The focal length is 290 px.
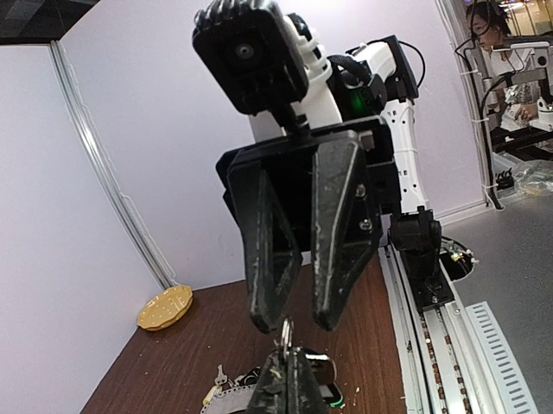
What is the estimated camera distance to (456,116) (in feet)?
1.889

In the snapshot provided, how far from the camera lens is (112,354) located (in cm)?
63.8

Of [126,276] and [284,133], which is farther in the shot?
[126,276]

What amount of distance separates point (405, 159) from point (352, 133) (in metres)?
0.354

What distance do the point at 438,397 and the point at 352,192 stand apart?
35.1cm

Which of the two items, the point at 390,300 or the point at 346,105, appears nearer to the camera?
the point at 346,105

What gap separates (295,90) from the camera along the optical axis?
0.113m

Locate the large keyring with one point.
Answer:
(226, 398)

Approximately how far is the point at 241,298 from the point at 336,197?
0.647 metres

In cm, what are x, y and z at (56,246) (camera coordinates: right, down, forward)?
(-58.6, 7.9, 58.7)

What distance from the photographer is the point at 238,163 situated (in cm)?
14.8

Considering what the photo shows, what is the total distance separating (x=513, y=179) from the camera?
62.1 cm

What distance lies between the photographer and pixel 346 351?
0.438 metres

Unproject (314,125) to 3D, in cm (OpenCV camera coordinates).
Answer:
(1.6, -4.9, 15.3)

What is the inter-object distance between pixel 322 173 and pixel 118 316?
826mm

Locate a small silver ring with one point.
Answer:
(285, 333)

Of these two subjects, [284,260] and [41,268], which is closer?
[284,260]

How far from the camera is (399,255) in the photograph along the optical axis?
0.608 meters

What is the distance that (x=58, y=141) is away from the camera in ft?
2.139
